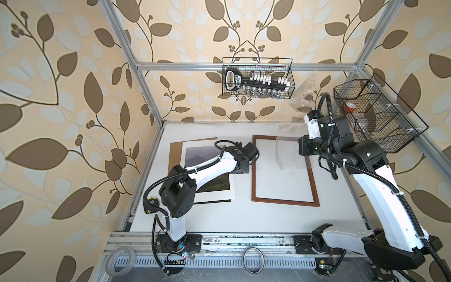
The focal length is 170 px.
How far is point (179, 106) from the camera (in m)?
1.165
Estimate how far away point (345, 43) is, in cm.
85.9
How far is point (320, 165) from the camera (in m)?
0.558
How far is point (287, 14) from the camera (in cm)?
76.6
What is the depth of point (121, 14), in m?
0.773
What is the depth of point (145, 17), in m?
0.781
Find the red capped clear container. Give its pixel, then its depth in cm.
(350, 106), 89.4 cm
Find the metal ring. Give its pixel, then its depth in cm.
(261, 251), 74.8 cm
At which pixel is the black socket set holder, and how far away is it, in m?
(234, 80), 0.864 m
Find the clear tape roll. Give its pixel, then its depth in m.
(120, 261), 0.719 m
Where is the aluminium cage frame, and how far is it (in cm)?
(355, 68), 92.9 cm
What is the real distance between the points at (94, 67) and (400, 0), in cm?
127.6
